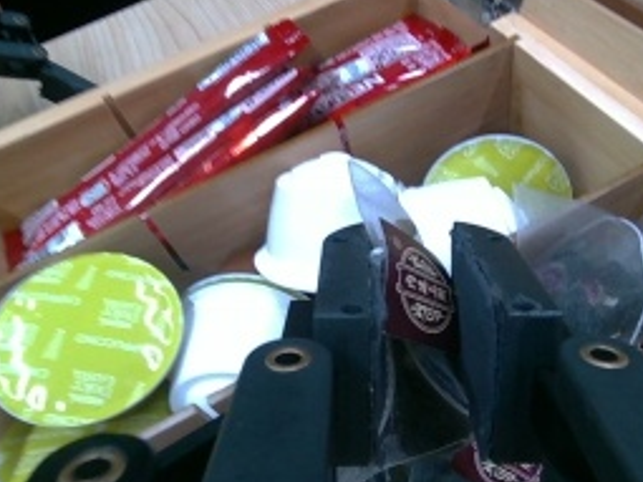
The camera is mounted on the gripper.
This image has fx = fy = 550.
**Question:** What's the camera depth reading for the spot at column 81, row 129 (centimetres)?
**Answer:** 22.2cm

**Question:** What's the camera depth reading for the spot at column 583, row 157 (centimetres)?
**Answer:** 17.3cm

**Question:** What's the camera depth reading for the tea bag located at column 417, row 293 (centimetres)?
**Answer:** 9.1cm

**Question:** What's the camera depth reading for the spot at column 631, row 167 (centimetres)?
**Answer:** 15.5cm

